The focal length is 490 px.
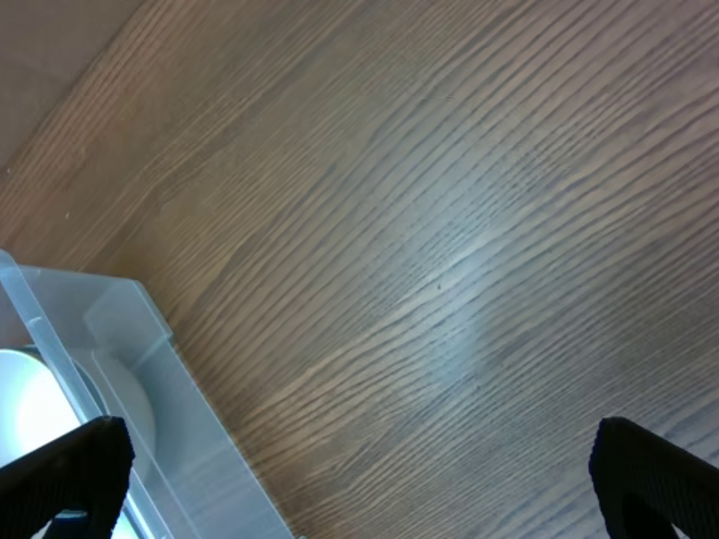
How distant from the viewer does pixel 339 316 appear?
15.31 inches

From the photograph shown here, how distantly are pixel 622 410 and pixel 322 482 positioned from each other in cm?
22.8

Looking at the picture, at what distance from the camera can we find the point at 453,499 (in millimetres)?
357

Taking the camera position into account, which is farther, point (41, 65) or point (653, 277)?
point (41, 65)

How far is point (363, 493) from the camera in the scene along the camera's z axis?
379 millimetres

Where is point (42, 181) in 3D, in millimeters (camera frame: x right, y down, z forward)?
(-330, -91, 499)

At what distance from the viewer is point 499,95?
352 millimetres

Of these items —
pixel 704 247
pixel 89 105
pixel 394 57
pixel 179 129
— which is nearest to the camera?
pixel 704 247

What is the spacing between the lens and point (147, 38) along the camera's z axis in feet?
1.502

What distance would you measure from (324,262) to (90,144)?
11.05 inches

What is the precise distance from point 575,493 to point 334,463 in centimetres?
17.6

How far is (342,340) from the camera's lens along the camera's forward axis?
38.7 centimetres

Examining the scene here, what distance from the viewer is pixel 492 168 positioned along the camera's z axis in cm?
35.3

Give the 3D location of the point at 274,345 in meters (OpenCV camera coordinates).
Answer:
(-0.071, 0.063, 0.407)

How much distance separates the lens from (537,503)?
0.338 meters

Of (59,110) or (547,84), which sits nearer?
(547,84)

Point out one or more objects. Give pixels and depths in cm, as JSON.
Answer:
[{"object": "container", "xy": [60, 321], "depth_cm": 33.1}]

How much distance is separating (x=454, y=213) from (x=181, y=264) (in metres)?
0.247
